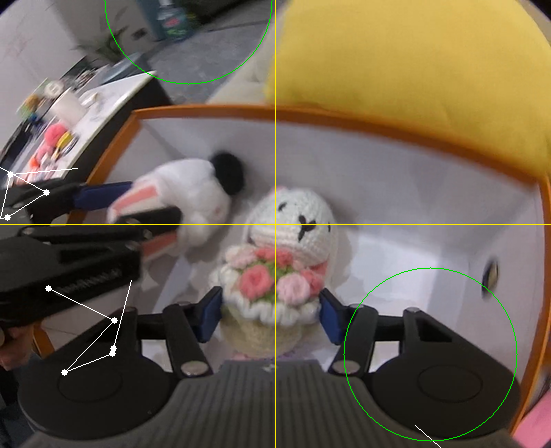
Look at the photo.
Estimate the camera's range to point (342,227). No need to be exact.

~222mm

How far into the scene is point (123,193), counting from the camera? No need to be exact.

~171mm

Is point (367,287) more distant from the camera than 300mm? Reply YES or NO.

NO

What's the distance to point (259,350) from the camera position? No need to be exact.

~118mm

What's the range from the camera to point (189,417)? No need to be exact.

~39mm

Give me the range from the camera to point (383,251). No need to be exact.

~204mm

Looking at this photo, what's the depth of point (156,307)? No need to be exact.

~218mm

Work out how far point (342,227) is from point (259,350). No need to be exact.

~138mm

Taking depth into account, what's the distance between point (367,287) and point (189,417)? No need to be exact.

~178mm

